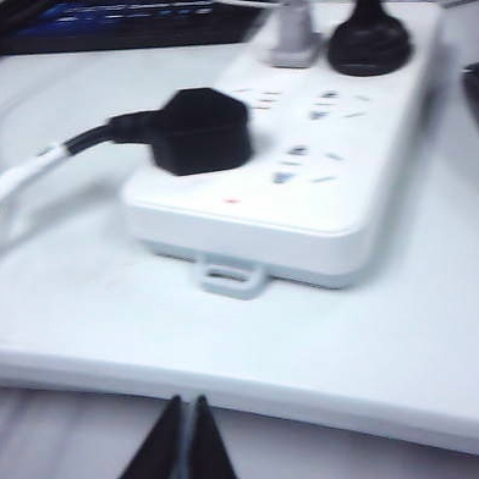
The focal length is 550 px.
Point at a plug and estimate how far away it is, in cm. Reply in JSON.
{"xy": [198, 136], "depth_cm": 18.9}
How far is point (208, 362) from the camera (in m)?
0.17
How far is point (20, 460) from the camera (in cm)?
20.7
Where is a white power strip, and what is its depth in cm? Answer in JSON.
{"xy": [293, 215], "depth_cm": 17.6}
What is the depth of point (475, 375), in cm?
15.7
